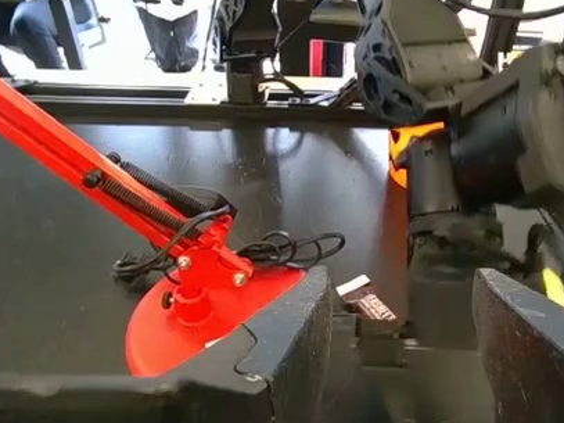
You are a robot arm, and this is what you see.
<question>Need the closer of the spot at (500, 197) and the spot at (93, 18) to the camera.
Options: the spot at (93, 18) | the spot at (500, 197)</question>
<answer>the spot at (500, 197)</answer>
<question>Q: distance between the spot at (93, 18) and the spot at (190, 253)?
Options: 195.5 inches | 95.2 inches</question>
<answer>95.2 inches</answer>
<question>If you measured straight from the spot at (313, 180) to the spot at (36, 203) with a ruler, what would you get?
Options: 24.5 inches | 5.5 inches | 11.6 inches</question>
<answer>11.6 inches</answer>
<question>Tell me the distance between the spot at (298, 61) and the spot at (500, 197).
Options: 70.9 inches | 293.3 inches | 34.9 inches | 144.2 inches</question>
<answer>34.9 inches</answer>
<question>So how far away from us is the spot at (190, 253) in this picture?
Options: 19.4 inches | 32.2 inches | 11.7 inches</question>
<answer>11.7 inches</answer>
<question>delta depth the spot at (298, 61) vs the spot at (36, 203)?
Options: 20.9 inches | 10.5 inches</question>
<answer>20.9 inches</answer>
